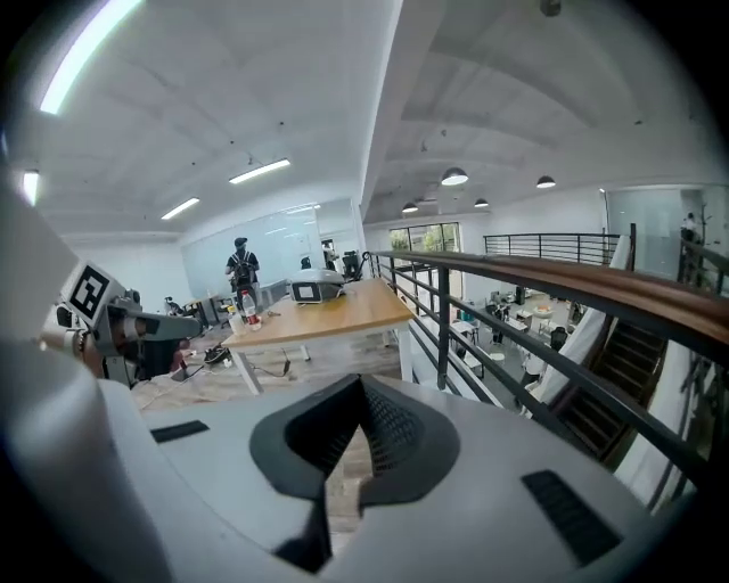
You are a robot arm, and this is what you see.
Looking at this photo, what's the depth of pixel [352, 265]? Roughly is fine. About 5.1 meters from the camera.
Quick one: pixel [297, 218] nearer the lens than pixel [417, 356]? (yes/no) No
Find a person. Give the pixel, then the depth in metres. [240, 270], 2.6 meters
